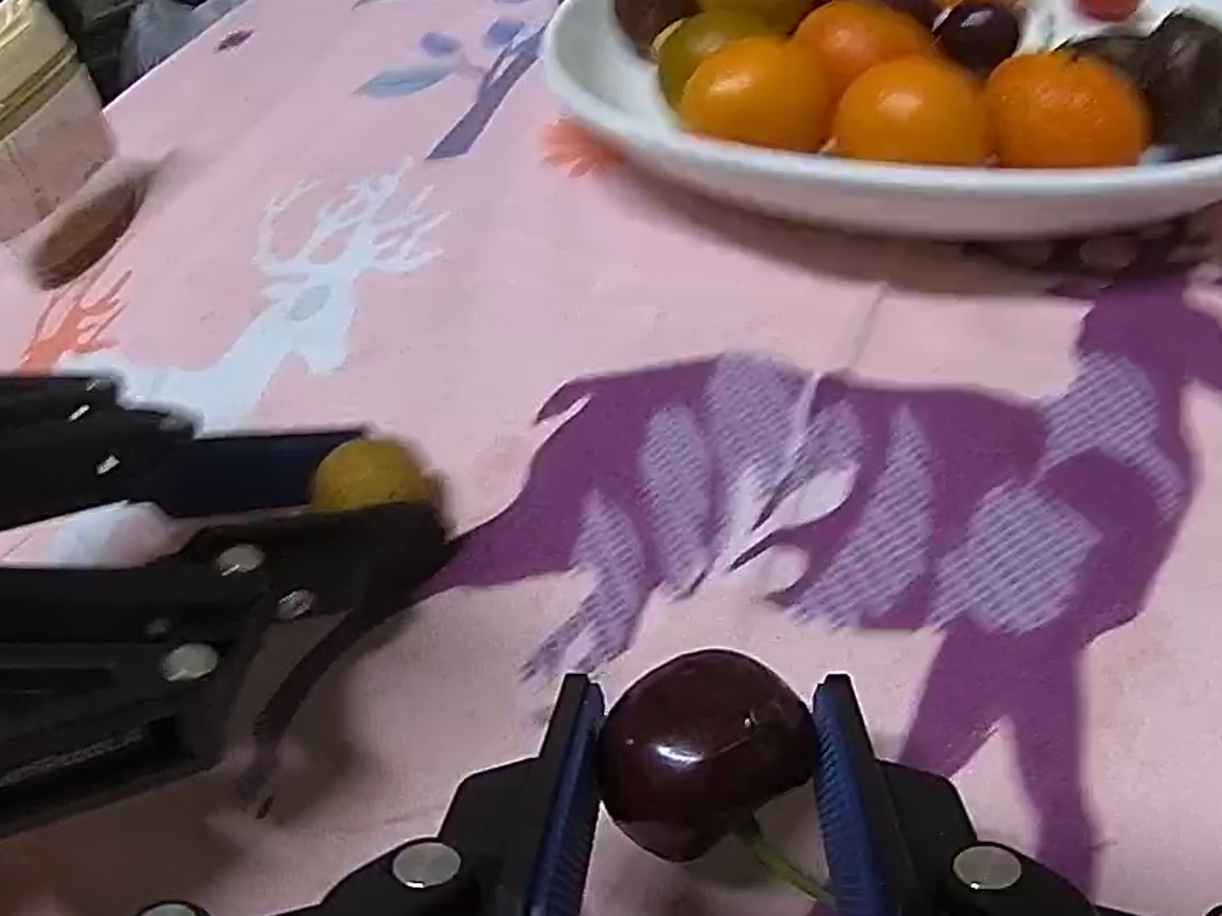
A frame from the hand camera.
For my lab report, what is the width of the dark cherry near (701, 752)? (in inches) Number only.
1.1

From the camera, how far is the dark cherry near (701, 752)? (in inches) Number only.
4.0

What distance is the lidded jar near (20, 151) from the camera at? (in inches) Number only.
10.2

